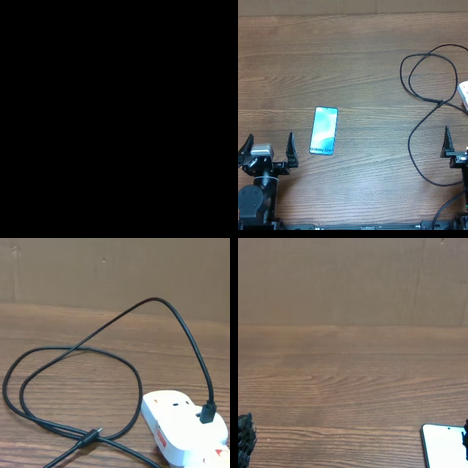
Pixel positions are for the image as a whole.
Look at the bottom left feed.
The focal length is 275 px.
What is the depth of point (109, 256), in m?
0.587
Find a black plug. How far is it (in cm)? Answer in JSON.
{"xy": [208, 415], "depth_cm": 26.7}
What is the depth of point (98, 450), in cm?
29.5
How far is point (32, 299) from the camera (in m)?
0.620
